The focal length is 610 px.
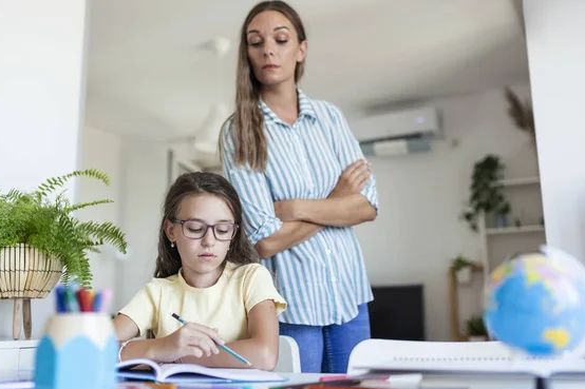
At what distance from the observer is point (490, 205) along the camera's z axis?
5.32 metres

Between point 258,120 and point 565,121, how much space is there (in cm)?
137

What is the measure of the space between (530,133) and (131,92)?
3.42 meters

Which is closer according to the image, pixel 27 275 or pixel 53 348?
pixel 53 348

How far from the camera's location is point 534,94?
2473 mm

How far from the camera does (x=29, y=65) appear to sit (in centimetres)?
202

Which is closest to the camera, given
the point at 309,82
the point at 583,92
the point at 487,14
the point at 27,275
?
the point at 27,275

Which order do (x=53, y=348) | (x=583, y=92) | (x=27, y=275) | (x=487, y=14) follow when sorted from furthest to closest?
(x=487, y=14), (x=583, y=92), (x=27, y=275), (x=53, y=348)

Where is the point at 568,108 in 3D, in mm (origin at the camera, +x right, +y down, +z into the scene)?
(1080, -339, 2413)

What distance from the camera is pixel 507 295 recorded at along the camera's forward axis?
0.57m

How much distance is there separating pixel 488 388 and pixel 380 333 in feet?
16.2

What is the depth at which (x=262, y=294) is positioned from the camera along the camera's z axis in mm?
1347

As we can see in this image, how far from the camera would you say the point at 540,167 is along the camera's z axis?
95.4 inches

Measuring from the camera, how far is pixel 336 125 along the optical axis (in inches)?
70.5

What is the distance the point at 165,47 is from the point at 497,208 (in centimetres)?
307

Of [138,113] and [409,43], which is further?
[138,113]

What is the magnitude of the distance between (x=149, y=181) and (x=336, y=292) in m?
5.37

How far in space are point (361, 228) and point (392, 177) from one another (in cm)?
57

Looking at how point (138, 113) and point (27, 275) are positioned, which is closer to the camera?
point (27, 275)

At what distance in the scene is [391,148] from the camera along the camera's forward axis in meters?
5.60

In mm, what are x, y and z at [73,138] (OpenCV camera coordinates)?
(-745, -190, 2081)

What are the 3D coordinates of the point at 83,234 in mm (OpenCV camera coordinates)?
(-580, 112, 1704)

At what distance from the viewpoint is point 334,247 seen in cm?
165
